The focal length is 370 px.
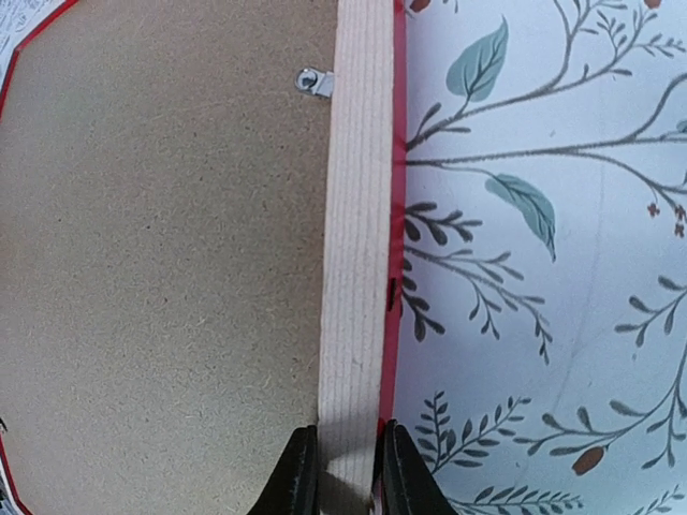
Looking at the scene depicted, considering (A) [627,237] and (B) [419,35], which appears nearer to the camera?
(A) [627,237]

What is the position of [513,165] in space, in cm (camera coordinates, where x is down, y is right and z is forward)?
(-2.5, 4.6, 9.1)

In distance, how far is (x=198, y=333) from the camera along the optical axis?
0.351 feet

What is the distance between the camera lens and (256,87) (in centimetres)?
10.6

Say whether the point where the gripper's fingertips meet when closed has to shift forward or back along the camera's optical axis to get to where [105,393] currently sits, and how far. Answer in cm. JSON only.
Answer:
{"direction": "forward", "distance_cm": 2.4}

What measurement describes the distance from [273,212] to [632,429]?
0.125 meters

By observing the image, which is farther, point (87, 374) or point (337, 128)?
point (87, 374)

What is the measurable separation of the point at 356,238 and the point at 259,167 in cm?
3.9

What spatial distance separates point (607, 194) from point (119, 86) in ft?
0.578

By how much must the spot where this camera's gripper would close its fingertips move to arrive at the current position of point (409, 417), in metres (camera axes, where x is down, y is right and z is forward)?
(-0.005, 0.017, 0.005)

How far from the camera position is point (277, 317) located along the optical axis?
0.334ft

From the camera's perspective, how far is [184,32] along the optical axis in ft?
0.374

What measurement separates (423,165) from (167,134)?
85mm

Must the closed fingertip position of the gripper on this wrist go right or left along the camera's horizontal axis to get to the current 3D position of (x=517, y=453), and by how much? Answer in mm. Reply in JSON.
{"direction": "right", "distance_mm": 49}

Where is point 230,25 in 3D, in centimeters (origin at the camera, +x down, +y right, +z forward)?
(-8.3, -4.2, 11.0)

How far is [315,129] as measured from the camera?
10.2 centimetres

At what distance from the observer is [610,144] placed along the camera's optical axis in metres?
0.081

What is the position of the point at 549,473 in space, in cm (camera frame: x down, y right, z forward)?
(6.5, 6.0, 8.4)

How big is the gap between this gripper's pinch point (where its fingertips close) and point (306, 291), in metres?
0.045

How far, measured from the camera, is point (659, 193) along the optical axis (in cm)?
7.6

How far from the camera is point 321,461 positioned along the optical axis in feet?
0.295

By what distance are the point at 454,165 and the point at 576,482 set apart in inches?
4.04

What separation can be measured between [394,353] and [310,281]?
3.0 cm

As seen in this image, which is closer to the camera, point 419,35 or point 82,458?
point 419,35

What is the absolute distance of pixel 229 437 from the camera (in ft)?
0.346
